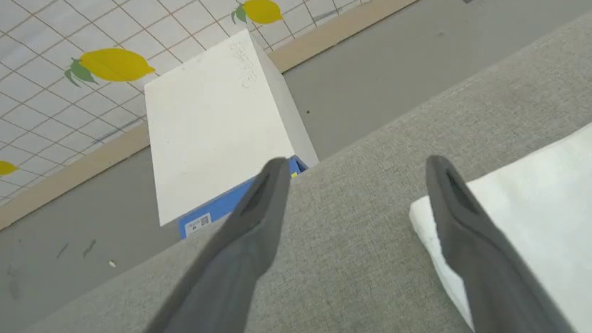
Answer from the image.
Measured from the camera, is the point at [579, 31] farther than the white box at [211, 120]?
no
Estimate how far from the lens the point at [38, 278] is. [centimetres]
81.0 centimetres
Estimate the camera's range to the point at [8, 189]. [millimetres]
790 millimetres
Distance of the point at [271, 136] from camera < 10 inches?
no
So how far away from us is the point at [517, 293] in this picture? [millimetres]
60 millimetres
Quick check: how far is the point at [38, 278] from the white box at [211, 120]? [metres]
0.561 metres
